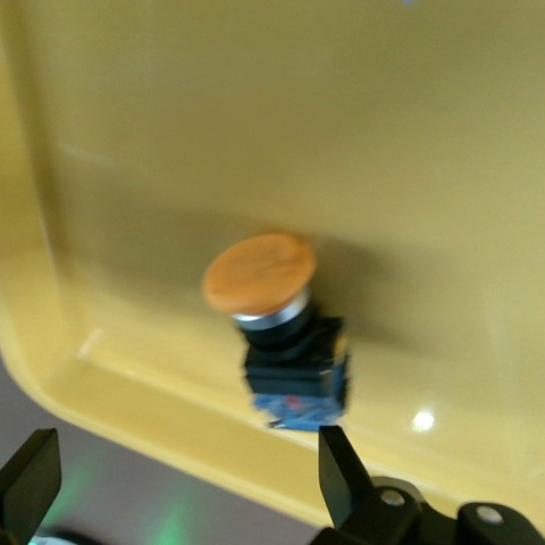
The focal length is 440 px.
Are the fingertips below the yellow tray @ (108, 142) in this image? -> yes
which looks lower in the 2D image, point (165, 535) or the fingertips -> point (165, 535)
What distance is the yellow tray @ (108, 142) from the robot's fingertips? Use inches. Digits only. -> 4.5
